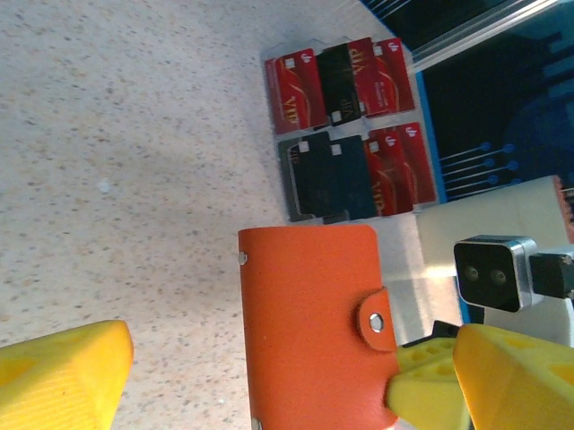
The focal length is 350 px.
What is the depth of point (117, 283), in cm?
22.1
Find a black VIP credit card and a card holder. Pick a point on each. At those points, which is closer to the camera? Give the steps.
Black VIP credit card: pixel (334, 62), depth ≈ 37.3 cm
Card holder: pixel (321, 344), depth ≈ 16.3 cm
Compare the depths: 16.3 < 37.3
Closer: card holder
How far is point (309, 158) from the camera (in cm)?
35.4
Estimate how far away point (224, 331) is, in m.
0.272
